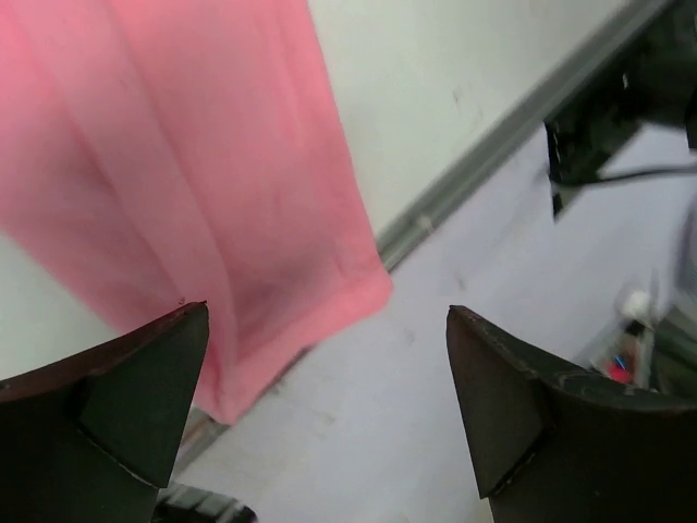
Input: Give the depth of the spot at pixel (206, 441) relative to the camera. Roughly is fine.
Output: I'd estimate 29 centimeters.
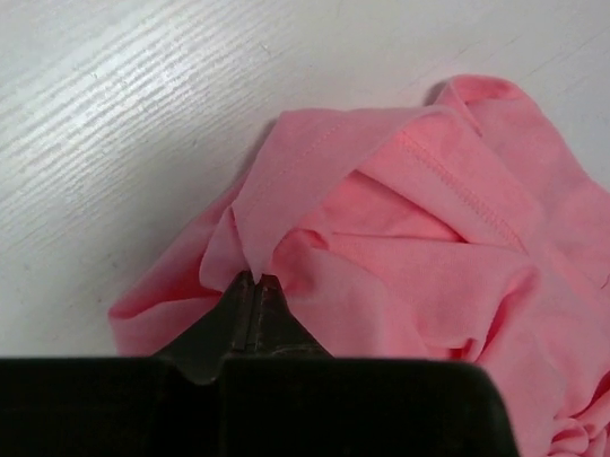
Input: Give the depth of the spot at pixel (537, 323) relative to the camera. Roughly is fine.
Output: I'd estimate 18 centimeters.
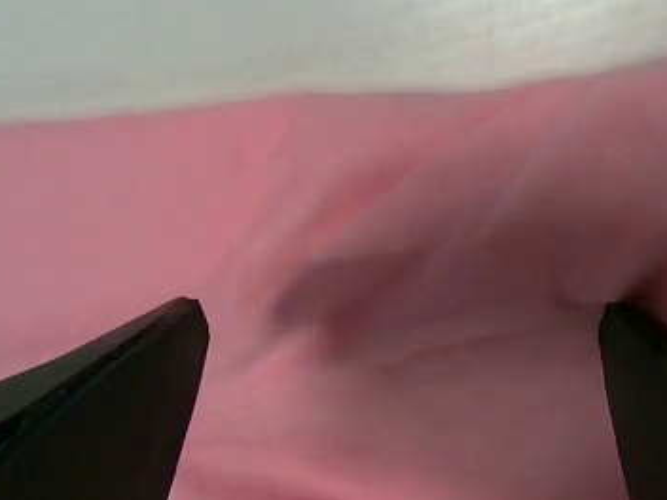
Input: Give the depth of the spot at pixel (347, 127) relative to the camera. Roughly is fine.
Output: I'd estimate 16 centimeters.
